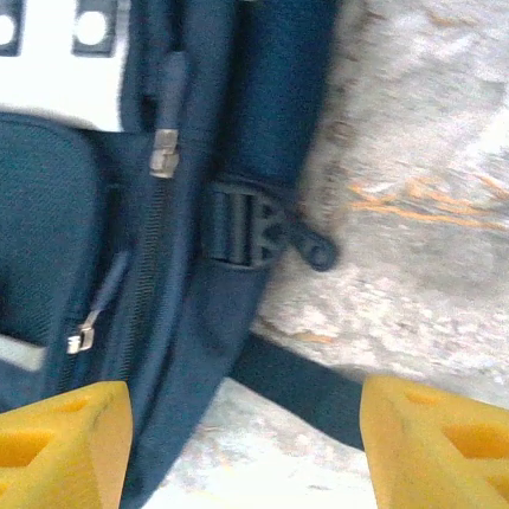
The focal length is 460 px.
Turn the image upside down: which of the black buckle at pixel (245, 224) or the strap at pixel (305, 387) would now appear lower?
the black buckle

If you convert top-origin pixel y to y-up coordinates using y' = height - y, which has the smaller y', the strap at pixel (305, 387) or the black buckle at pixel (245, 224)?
the strap

